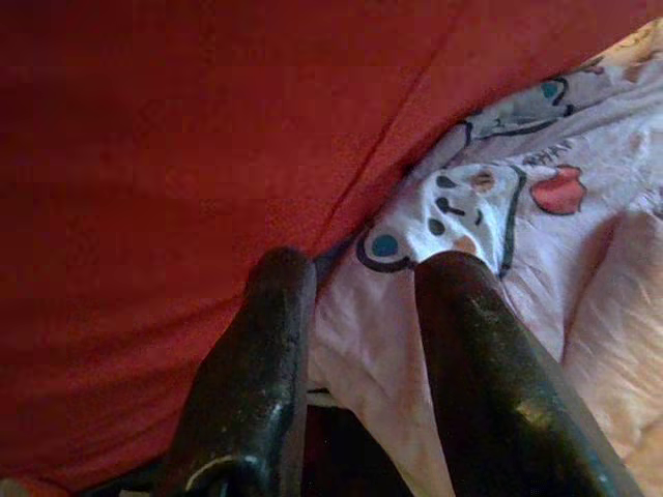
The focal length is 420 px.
Which is nearer to us in this shot, point 542,222 or point 344,178? Return JSON.
Answer:
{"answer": "point 344,178"}
How far off is point 486,316 from whoever took this picture? Measure in inches. Return JSON.
Answer:
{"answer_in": 2.7}
please estimate depth for point 30,396
Measure in inches. Return JSON.
Answer:
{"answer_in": 8.3}
